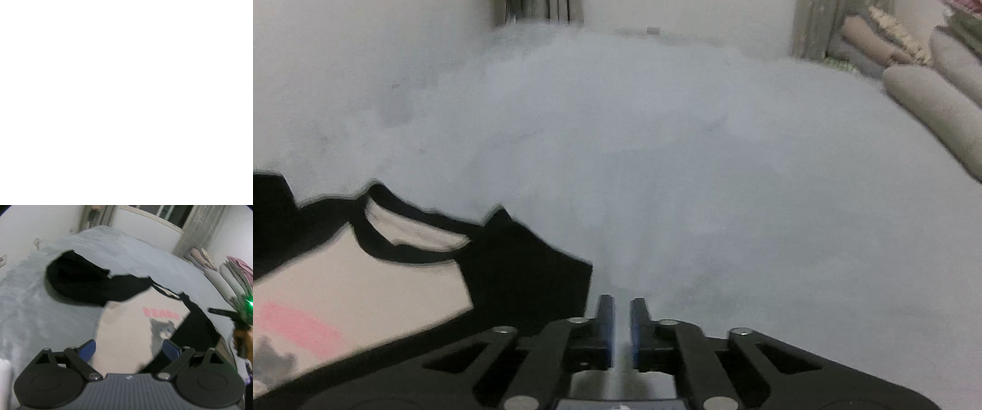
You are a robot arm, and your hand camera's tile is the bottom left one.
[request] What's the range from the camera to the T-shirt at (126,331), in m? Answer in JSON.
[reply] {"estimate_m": 0.21}
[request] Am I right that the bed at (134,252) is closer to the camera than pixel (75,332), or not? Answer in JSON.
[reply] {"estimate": false}
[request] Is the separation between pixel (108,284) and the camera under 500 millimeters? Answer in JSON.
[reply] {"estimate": true}
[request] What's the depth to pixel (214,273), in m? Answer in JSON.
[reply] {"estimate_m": 1.08}
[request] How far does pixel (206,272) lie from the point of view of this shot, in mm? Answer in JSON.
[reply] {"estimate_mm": 1206}
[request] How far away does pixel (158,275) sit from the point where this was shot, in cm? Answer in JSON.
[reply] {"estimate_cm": 48}
